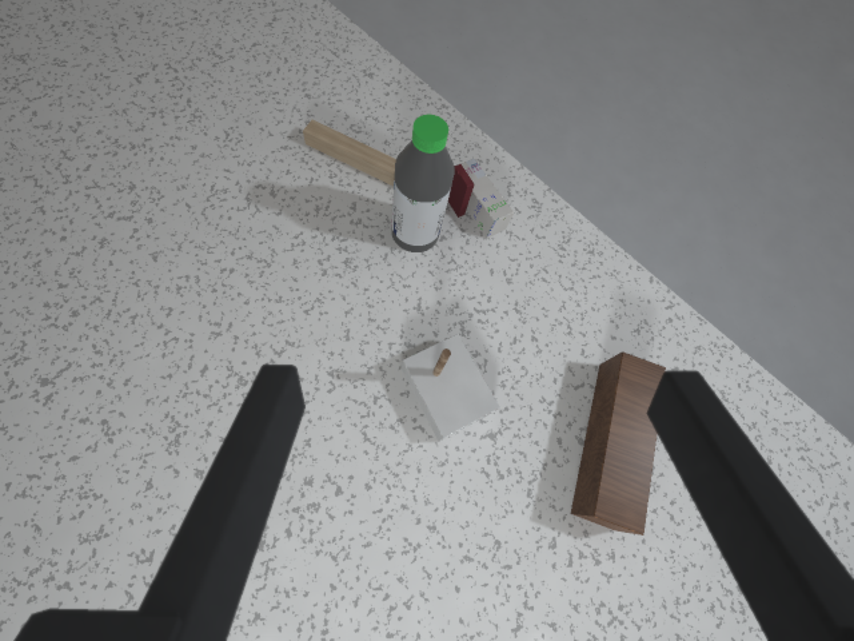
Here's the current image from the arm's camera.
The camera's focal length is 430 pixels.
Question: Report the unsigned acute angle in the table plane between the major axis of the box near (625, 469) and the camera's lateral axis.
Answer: 71 deg

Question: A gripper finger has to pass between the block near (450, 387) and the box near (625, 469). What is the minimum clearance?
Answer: 0.097 meters

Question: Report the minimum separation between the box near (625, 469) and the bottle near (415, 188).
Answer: 0.226 meters

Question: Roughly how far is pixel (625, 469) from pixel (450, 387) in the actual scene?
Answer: 0.169 meters

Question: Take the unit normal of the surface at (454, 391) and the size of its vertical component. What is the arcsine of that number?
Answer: 90 deg

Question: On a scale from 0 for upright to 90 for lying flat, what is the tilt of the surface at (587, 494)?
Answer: 0 deg

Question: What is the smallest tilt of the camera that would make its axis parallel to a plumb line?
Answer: 22 deg

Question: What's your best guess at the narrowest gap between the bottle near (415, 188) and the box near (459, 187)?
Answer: 0.027 meters

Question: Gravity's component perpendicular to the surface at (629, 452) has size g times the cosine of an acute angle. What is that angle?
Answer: 0 deg

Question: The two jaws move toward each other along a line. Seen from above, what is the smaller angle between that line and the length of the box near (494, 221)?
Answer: 58 deg

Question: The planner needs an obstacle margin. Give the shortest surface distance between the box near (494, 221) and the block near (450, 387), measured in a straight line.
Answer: 0.138 meters

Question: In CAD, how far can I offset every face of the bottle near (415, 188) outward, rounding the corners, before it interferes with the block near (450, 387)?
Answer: 0.113 meters

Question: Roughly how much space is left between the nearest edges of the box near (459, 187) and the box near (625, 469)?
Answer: 0.231 meters

